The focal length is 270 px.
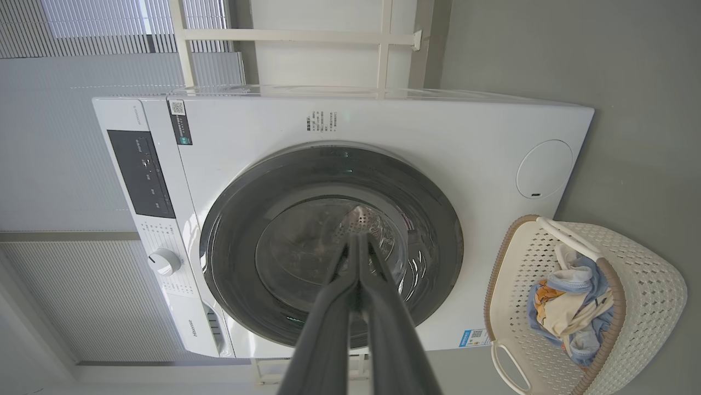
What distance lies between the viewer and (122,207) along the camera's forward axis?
1.39 m

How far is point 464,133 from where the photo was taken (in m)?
0.42

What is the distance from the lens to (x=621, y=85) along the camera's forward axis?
387mm

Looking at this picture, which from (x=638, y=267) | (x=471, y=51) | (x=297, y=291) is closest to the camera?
(x=638, y=267)

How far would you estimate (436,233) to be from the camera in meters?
0.45

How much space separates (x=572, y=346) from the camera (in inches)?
15.30

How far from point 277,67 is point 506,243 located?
1.05 meters

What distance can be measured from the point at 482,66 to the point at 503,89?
0.455 feet

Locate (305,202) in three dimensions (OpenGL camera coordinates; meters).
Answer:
(-0.068, -0.011, -0.422)

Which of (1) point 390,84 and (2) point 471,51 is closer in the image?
(2) point 471,51

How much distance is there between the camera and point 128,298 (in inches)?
62.26

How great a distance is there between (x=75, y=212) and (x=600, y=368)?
6.815ft

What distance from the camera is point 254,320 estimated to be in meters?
0.54

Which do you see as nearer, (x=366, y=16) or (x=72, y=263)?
(x=366, y=16)

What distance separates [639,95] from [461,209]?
0.30m

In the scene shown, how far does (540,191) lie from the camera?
0.48 meters

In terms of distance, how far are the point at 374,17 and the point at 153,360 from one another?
2.46m

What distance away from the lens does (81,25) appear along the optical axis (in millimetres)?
1039

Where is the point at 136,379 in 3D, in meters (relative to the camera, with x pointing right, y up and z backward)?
(-1.391, -1.200, -1.689)

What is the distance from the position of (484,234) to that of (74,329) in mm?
2461

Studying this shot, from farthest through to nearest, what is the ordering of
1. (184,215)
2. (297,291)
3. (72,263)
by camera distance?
1. (72,263)
2. (297,291)
3. (184,215)

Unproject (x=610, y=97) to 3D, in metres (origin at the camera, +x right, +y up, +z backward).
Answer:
(0.410, 0.153, -0.405)
